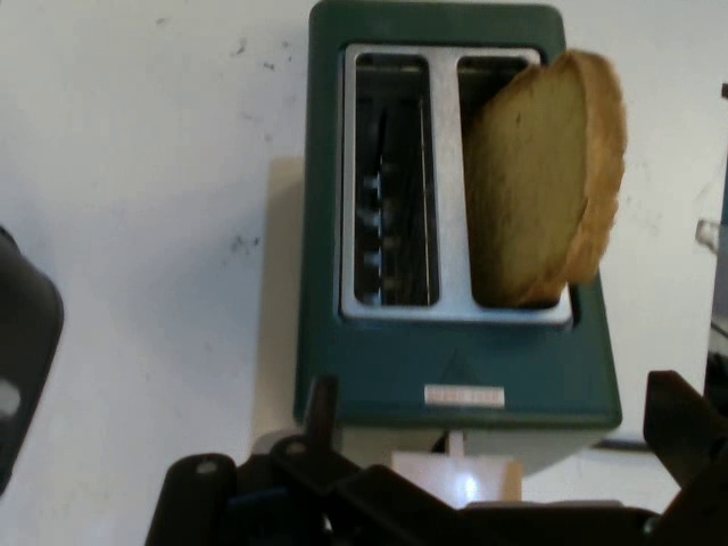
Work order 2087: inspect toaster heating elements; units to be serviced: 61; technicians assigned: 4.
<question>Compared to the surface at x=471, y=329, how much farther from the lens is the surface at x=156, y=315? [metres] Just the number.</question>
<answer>0.168</answer>
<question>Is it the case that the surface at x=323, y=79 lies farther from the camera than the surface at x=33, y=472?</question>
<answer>no</answer>
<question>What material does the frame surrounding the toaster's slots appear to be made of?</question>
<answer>The frame appears to be made of metal.</answer>
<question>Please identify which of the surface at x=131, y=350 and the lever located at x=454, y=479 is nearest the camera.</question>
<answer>lever located at x=454, y=479</answer>
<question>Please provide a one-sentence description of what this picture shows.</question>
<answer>The picture shows a view from above of a dark green two-slot toaster on a white surface, with a slice of bread protruding from the right slot and parts of a black gripper at the bottom.</answer>
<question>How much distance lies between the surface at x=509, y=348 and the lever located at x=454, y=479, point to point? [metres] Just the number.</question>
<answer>0.056</answer>
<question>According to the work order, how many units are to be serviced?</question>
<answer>61 units</answer>
